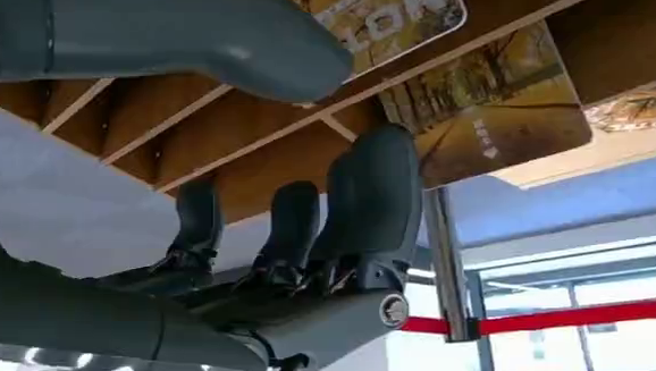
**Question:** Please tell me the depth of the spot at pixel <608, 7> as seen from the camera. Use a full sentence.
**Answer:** In this image, the depth of the spot at pixel <608, 7> is roughly 16.4 centimeters.

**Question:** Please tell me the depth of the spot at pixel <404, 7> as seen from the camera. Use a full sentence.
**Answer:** Seen from the camera, the spot at pixel <404, 7> lies at a depth of 13.7 centimeters.

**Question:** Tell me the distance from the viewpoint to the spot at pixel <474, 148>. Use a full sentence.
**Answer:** The spot at pixel <474, 148> lies at roughly 17.4 centimeters from the camera.

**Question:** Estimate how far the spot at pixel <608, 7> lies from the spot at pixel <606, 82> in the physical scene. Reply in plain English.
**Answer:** Straight-line distance, the spot at pixel <606, 82> to the spot at pixel <608, 7>: 2.7 centimeters.

